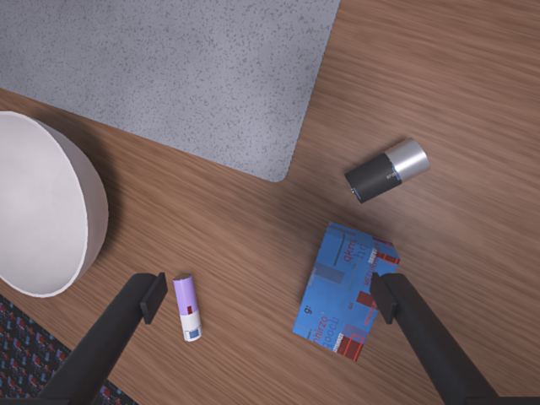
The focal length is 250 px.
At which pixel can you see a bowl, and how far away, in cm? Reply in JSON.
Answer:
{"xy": [46, 207], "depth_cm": 30.9}

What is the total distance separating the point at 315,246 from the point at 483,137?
142 mm

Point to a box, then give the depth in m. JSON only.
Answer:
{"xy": [343, 289], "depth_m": 0.179}

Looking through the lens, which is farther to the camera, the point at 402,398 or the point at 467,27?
the point at 402,398

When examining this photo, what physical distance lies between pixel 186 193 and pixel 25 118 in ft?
0.494

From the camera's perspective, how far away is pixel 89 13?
0.250 metres

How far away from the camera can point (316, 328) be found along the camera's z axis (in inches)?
7.46

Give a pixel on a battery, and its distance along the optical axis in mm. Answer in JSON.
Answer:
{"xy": [387, 170], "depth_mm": 169}

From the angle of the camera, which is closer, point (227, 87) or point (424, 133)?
point (424, 133)

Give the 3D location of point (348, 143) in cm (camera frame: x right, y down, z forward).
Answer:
(6.2, -4.7, 19.8)

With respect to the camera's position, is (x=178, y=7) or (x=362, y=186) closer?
(x=362, y=186)

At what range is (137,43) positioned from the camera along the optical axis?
23.8 centimetres

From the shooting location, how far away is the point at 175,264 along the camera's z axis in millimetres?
269

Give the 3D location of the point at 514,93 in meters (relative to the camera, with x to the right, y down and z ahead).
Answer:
(0.157, -0.070, 0.163)

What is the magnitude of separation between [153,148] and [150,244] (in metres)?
0.102

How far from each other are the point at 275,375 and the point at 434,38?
314 millimetres

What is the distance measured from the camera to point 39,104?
29.3 centimetres

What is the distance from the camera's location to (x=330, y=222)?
0.684 feet

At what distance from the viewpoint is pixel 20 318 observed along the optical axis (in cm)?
148.1

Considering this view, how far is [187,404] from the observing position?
296 millimetres
